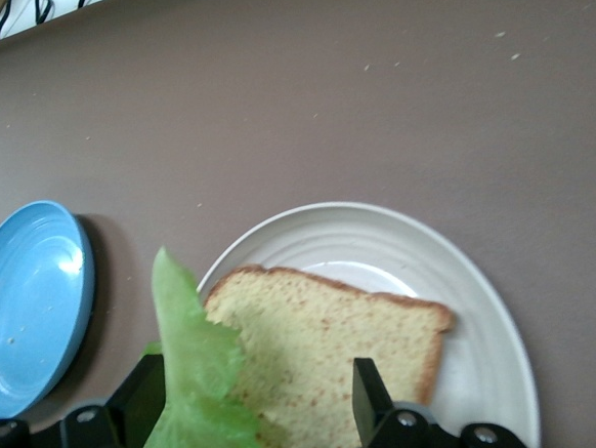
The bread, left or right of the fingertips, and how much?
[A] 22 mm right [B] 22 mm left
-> A
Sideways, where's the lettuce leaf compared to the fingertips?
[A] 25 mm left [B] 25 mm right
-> A
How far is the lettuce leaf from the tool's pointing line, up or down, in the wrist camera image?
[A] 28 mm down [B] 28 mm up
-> A
